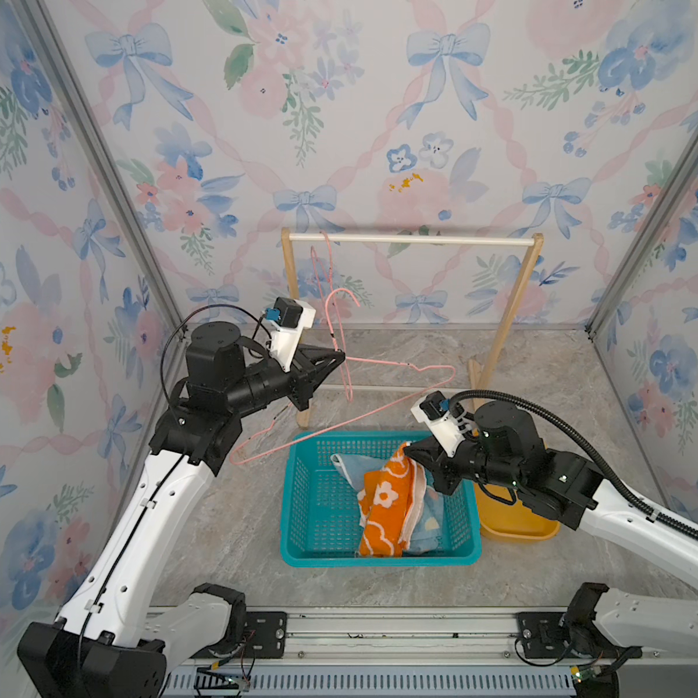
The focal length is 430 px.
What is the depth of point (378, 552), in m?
0.78
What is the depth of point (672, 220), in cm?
96.8
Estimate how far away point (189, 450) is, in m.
0.48
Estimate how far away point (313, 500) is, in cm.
91.5
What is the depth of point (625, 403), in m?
1.13
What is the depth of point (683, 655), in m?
0.54
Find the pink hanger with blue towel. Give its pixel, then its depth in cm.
(321, 277), 114.3 cm
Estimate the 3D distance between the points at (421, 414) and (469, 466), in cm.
9.9
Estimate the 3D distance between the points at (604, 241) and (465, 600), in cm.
88.0
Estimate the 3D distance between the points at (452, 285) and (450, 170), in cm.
31.4
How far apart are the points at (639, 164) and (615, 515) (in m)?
0.79
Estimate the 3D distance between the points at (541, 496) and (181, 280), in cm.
101.2
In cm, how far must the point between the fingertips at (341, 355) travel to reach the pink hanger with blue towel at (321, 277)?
53.8
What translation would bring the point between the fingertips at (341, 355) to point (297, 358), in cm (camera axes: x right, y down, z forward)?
-5.7, 0.7, -7.1
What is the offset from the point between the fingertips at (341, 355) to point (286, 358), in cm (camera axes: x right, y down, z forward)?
-6.9, 0.7, -8.5
